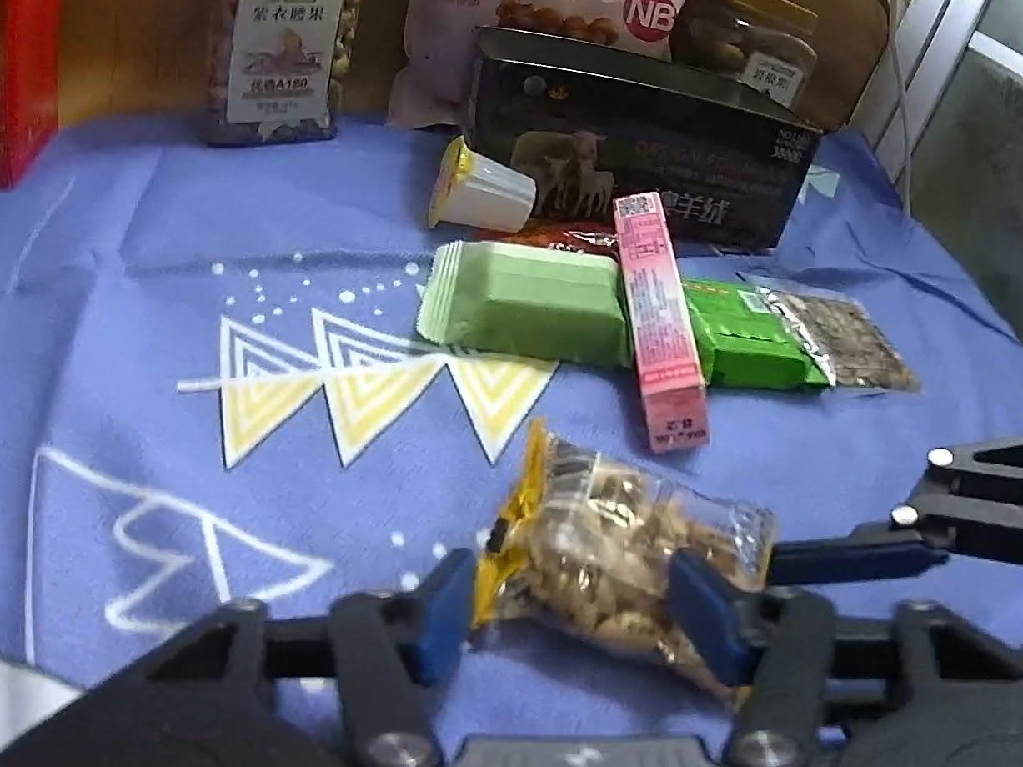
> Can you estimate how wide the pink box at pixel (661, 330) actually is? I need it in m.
0.021
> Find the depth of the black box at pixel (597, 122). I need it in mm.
292
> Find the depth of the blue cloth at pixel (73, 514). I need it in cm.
12.2
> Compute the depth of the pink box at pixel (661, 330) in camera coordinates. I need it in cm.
22.7
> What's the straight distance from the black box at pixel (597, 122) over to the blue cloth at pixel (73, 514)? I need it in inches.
11.1
